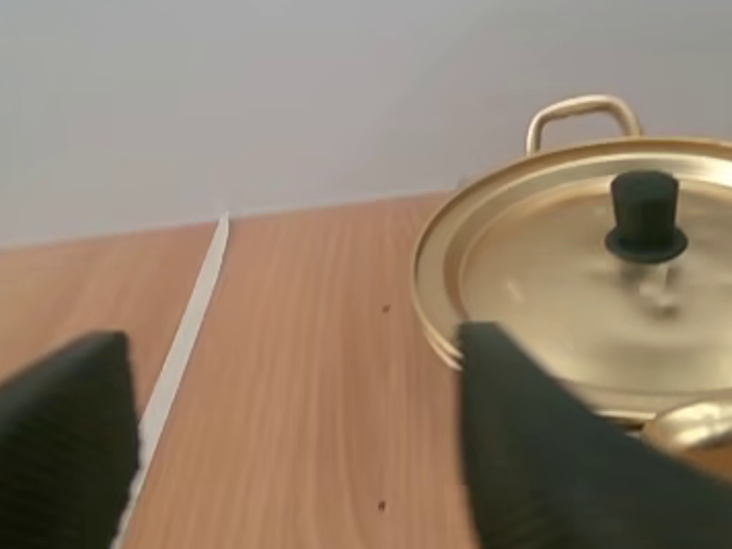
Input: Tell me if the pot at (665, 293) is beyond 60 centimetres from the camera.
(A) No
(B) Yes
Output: A
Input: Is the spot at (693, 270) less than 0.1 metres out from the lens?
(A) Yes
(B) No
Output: B
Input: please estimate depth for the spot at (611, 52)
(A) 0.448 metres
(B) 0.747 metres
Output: A
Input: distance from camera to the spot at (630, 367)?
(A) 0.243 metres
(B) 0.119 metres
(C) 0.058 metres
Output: A
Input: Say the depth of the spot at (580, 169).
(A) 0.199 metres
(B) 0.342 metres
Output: B
